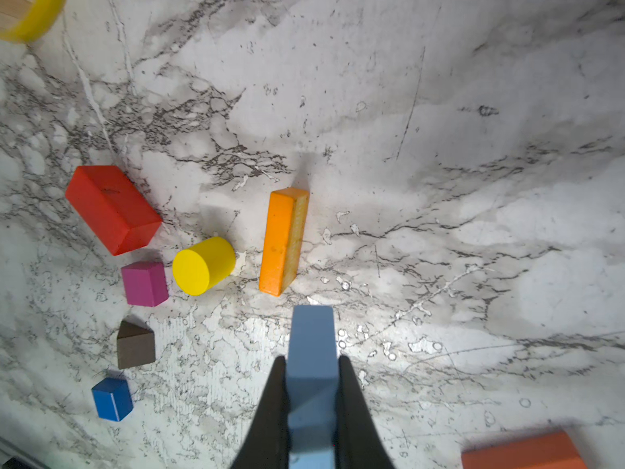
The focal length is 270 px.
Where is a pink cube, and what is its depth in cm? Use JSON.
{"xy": [145, 283], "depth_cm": 21.3}
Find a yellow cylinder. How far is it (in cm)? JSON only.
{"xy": [204, 263], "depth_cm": 17.1}
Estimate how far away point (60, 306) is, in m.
0.278
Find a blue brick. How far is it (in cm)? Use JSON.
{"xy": [110, 391], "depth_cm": 25.4}
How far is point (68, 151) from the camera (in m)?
0.235
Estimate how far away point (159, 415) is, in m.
0.258
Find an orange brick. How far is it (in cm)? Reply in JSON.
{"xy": [549, 451], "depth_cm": 14.6}
